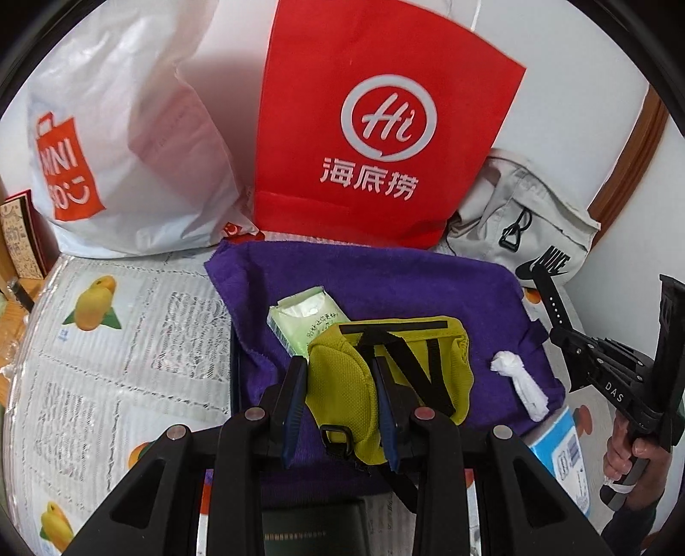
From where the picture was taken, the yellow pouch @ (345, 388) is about 10.3 cm away.
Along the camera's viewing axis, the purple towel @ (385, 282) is 27.2 cm out.
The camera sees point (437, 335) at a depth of 14.9 cm.
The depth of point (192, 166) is 17.6 cm.
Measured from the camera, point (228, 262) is 20.3 cm away.
